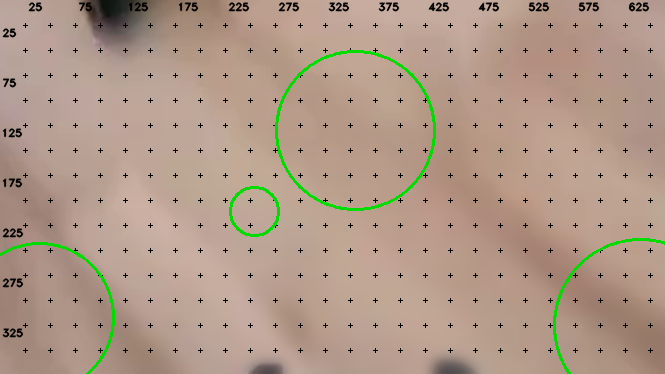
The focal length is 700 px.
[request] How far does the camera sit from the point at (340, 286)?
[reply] 27.3 centimetres.
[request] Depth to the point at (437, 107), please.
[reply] 29.8 centimetres.
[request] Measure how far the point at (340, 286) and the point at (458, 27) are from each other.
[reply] 12.4 centimetres.
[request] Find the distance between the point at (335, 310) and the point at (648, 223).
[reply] 11.9 centimetres.
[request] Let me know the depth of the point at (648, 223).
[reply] 26.0 centimetres.
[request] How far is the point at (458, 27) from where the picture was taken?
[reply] 31.3 centimetres.
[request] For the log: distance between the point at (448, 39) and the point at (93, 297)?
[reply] 18.8 centimetres.
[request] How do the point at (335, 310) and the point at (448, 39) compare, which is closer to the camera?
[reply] The point at (335, 310).
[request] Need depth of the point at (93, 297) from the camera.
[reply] 29.4 centimetres.
